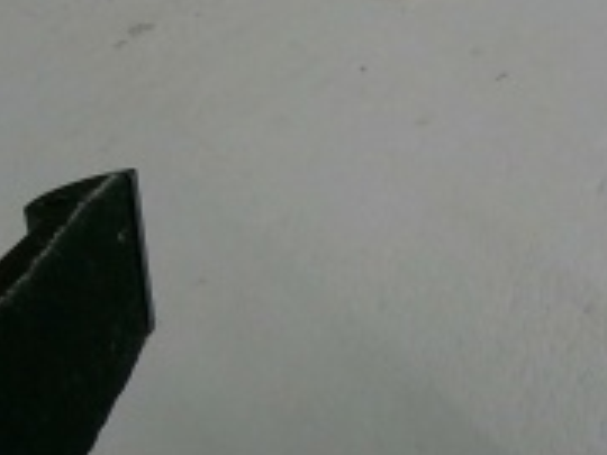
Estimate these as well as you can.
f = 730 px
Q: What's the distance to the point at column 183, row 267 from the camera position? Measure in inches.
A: Roughly 7.4 inches
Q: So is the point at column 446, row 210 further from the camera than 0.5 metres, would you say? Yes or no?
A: No
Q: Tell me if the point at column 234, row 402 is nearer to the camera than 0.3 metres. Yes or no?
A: Yes
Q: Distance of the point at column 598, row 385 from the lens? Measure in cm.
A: Roughly 15.5 centimetres
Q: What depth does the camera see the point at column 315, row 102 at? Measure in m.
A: Roughly 0.224 metres
